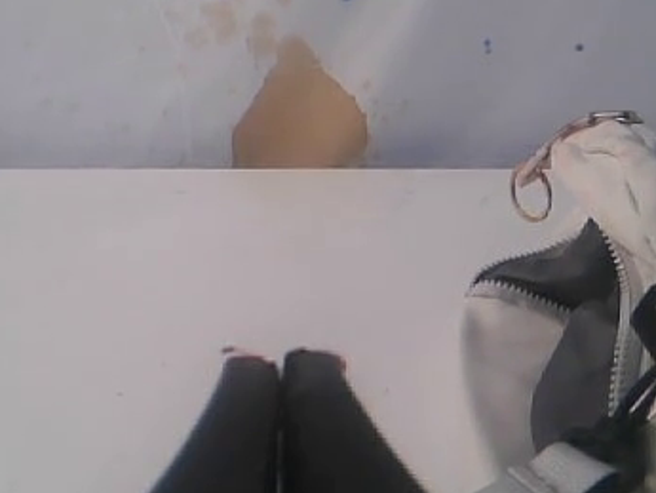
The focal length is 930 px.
Prompt: Find a partly unzipped grey zipper. Give the pixel, then the depth in cm. It may not be in the frame, in which case answer can't see it.
Response: 550,290, 51 cm

Prompt: What's the distance to the surface at 172,84 from the camera position? A rough figure will do. Tell me briefly.
Response: It's about 76 cm away.

